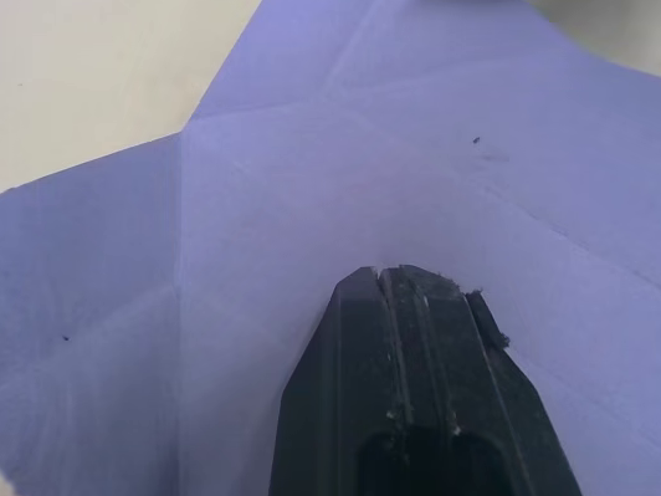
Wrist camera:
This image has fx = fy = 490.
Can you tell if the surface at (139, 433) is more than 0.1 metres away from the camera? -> No
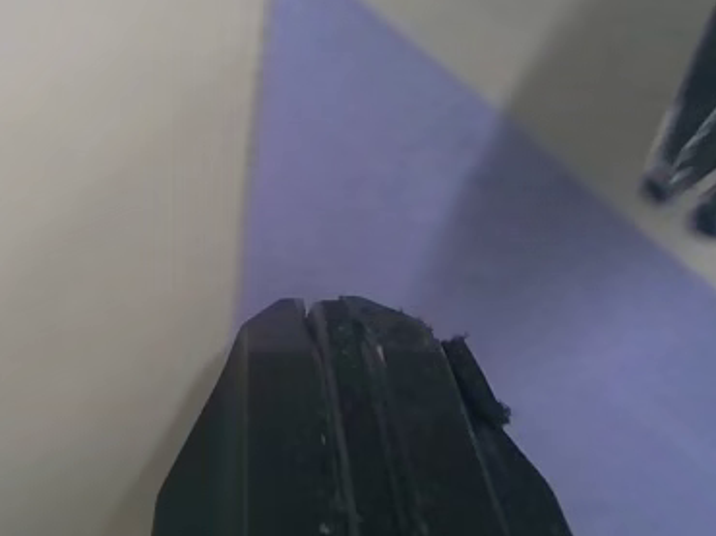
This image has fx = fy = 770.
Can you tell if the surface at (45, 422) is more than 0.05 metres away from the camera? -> Yes
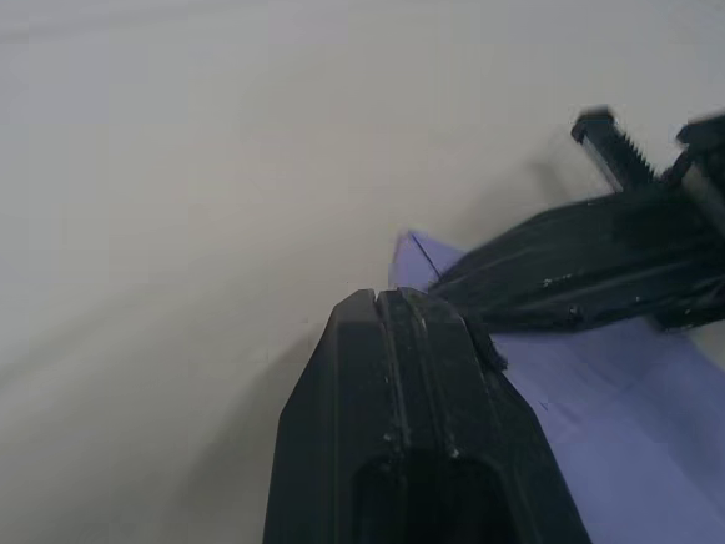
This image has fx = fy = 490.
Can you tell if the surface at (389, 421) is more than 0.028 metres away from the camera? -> Yes
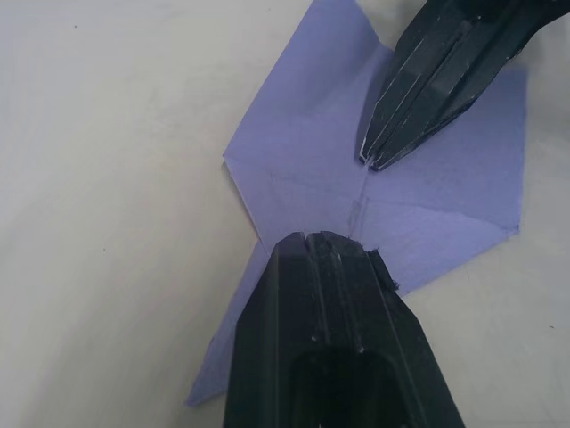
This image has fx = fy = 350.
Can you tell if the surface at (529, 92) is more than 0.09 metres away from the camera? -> Yes
